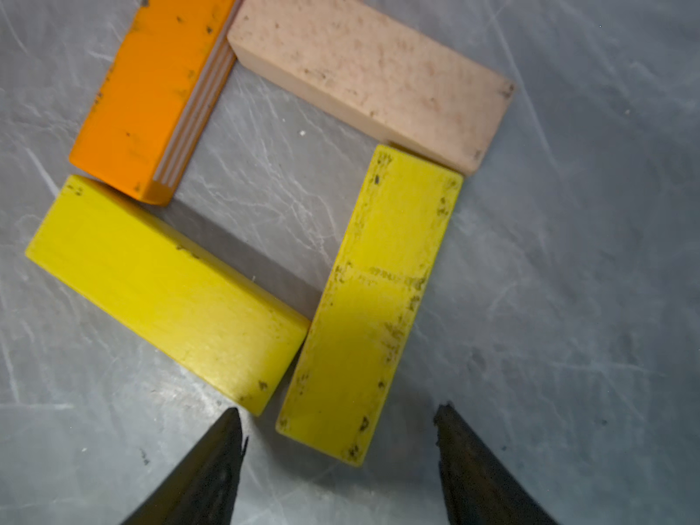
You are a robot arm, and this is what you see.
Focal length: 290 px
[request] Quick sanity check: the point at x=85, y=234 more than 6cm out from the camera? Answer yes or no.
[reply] Yes.
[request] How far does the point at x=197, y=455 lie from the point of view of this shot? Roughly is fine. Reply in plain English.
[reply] Roughly 7cm from the viewpoint.
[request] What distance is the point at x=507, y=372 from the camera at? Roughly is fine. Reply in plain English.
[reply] Roughly 11cm from the viewpoint.
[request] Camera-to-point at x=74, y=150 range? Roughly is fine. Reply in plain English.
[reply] 9cm or so.
